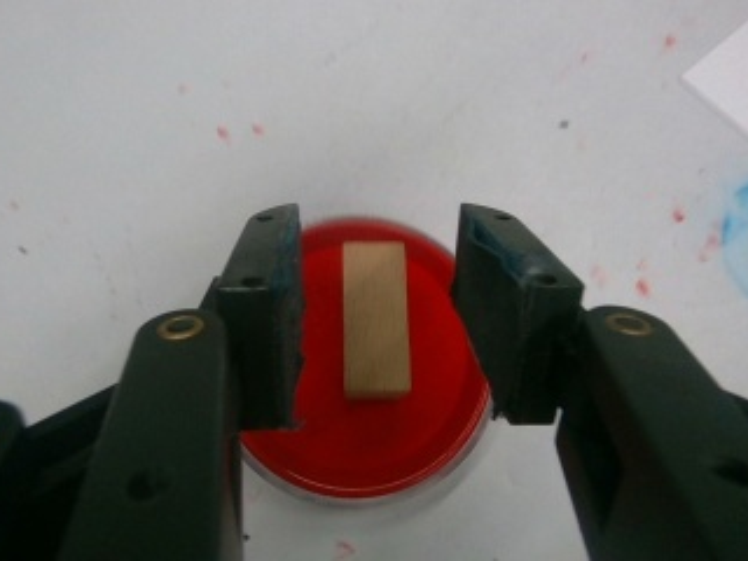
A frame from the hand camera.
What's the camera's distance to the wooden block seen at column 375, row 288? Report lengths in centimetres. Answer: 13.7 centimetres
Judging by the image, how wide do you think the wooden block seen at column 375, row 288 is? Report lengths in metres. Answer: 0.017 metres
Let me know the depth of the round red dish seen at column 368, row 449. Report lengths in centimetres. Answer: 13.2 centimetres
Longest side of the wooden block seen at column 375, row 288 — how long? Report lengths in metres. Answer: 0.042 metres
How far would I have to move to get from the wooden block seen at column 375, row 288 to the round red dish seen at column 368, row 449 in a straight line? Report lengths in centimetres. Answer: 4.2 centimetres
